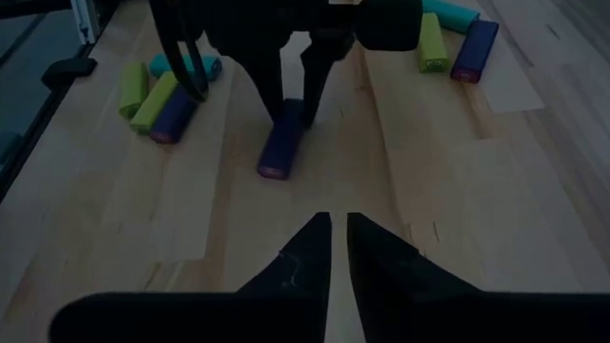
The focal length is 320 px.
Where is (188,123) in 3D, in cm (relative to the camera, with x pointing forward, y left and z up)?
(30.0, 10.9, 4.5)

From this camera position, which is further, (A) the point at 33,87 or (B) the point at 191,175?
(A) the point at 33,87

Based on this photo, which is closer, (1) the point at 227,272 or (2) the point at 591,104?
(1) the point at 227,272

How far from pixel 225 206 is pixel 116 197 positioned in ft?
0.315

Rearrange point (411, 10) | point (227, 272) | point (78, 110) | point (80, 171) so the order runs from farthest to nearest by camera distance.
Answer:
point (78, 110) > point (80, 171) > point (227, 272) > point (411, 10)

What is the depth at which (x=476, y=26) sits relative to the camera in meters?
0.303

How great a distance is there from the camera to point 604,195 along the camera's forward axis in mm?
206

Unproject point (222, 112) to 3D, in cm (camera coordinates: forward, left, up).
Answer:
(30.2, 7.8, 5.5)

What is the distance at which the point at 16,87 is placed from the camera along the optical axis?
37.8 cm

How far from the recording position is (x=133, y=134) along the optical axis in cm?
30.2

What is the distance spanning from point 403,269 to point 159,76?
348 millimetres

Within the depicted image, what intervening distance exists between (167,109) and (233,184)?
10.6cm

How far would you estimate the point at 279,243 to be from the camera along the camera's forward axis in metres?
0.219

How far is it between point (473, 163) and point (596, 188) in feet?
0.253

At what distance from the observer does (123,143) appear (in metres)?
0.297

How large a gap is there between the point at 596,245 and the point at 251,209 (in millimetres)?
222

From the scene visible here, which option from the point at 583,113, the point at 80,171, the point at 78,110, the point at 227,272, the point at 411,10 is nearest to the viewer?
the point at 411,10

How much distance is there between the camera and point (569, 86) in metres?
0.263

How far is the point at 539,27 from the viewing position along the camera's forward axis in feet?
1.021

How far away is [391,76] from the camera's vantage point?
299 mm

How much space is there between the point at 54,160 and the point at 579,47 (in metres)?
0.496

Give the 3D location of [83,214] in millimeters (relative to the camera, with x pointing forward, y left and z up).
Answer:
(256, 178, -34)

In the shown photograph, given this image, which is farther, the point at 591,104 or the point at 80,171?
the point at 80,171
